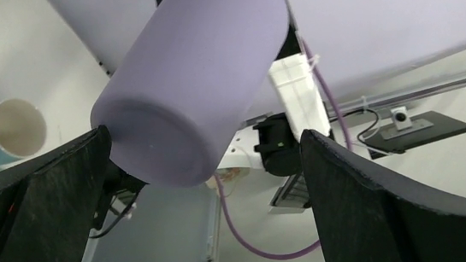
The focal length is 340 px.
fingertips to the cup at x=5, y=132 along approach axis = 17.1 centimetres
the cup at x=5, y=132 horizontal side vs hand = left
